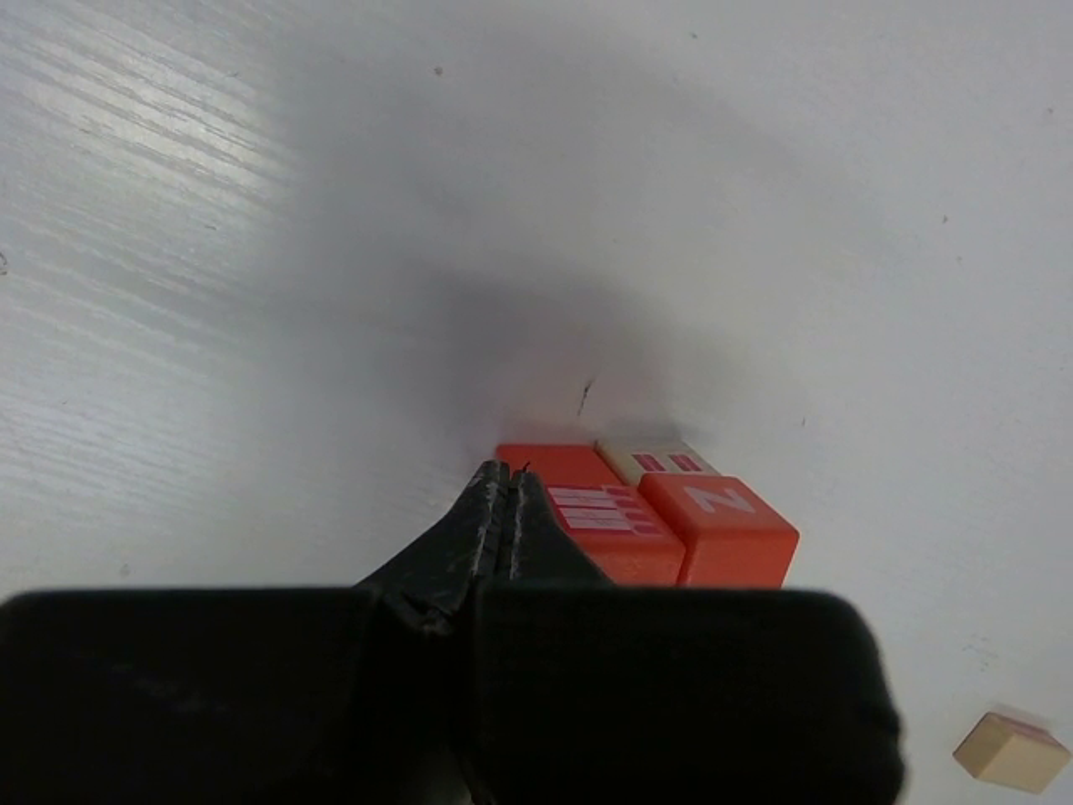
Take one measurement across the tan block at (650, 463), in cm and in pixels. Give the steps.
True size ~ 3.1 cm
Edges: (605, 462), (709, 465)
Size in the image = sqrt((709 - 605)**2 + (465 - 462)**2) = 104 px
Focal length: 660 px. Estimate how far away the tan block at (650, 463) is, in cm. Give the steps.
Depth = focal length * true size / size in the image = 660 * 3.1 / 104 = 19.7 cm
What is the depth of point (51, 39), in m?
0.128
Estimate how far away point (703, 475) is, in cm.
17.8
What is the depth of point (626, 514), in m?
0.155
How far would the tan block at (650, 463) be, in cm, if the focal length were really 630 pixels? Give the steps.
Depth = focal length * true size / size in the image = 630 * 3.1 / 104 = 18.8 cm
